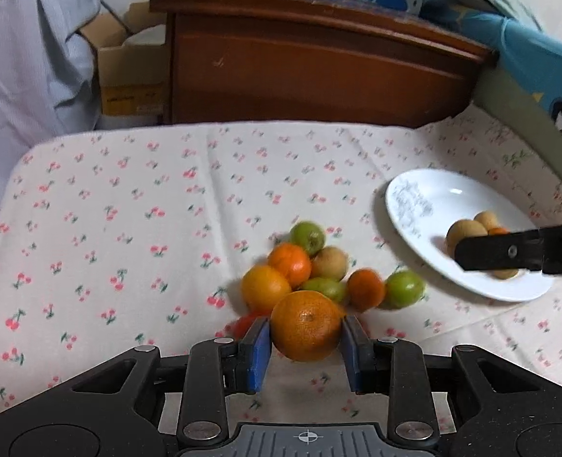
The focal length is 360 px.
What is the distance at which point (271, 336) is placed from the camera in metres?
0.145

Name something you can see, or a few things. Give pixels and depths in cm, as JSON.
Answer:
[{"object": "cherry-print cloth", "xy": [138, 222], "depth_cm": 29.7}, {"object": "dark wooden headboard", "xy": [318, 62], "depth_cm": 45.2}, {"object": "open cardboard box", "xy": [129, 72], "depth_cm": 54.3}]

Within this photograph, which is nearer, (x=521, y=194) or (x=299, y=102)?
(x=521, y=194)

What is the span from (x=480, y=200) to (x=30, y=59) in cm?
68.1

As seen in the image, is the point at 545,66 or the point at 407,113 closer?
the point at 545,66

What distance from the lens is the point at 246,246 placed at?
29.3cm

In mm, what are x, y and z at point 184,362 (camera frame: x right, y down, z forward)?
(-28, 37, 95)

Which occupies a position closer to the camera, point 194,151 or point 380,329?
point 380,329

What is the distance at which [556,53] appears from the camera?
0.319 meters

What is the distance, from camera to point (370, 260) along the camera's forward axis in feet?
0.997

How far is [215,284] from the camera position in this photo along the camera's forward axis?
0.852ft

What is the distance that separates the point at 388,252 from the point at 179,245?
17.9 centimetres

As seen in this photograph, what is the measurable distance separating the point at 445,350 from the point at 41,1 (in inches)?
26.84

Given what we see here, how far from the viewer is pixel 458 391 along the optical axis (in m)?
0.078

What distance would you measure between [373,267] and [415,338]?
7.4cm

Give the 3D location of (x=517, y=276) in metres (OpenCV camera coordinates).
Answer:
(0.231, 0.046, 0.299)

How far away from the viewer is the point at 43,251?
0.833 feet

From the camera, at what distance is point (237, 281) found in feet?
0.867
